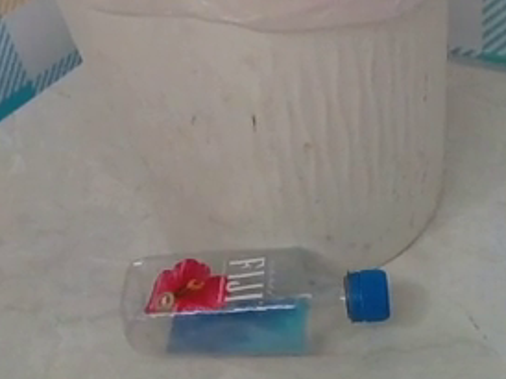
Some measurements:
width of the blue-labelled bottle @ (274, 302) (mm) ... 65
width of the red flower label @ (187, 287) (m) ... 0.04
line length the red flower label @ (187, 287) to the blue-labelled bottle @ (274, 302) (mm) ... 55
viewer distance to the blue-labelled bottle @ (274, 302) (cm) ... 42
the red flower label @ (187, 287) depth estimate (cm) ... 44
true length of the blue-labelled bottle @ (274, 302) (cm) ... 16
